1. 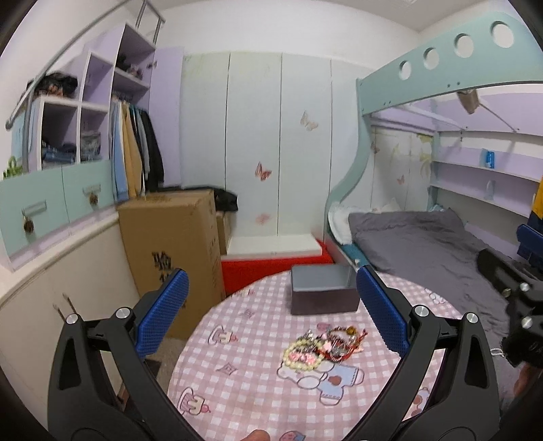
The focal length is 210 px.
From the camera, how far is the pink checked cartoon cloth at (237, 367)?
It's roughly 26 cm from the lens.

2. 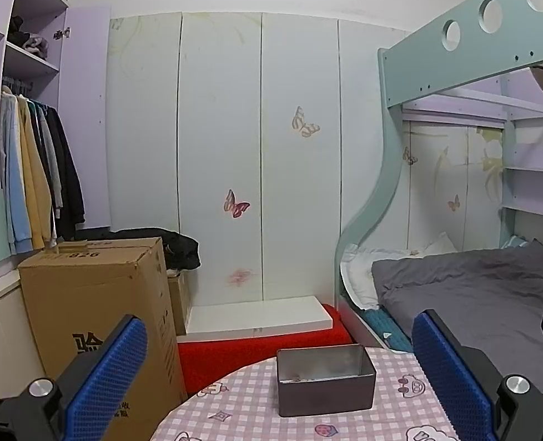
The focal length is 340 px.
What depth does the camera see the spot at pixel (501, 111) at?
About 170 cm.

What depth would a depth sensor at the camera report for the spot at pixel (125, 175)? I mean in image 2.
That's 152 cm.

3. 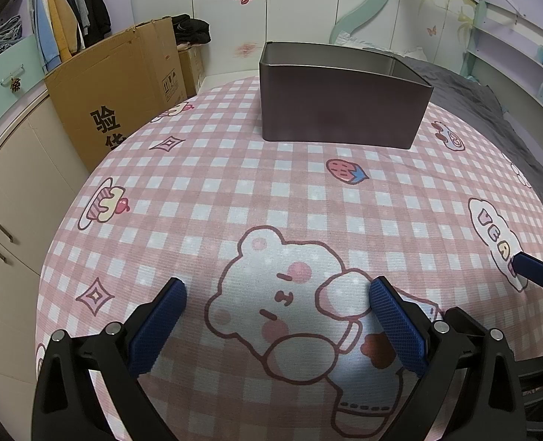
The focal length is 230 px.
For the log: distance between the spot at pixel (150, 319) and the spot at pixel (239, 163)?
It comes to 13 cm.

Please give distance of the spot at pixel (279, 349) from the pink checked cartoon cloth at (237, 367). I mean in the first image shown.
Around 8 cm.

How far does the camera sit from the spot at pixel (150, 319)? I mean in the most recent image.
Depth: 7 cm.

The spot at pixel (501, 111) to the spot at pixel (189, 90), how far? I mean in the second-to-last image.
Looks like 181 cm.

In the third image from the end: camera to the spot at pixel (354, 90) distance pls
It's 140 cm away.

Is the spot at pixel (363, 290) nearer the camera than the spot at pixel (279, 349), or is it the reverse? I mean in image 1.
The spot at pixel (363, 290) is closer to the camera.

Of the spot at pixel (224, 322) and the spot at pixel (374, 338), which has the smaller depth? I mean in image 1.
The spot at pixel (374, 338).

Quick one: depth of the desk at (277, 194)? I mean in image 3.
Somewhere near 15 cm.

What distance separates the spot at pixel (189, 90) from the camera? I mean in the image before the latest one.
Roughly 151 cm from the viewpoint.

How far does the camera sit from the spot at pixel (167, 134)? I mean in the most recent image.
20 cm from the camera.

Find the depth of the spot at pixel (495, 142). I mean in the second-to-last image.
I'd estimate 175 cm.

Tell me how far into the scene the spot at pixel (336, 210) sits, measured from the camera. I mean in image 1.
I'd say 158 cm.

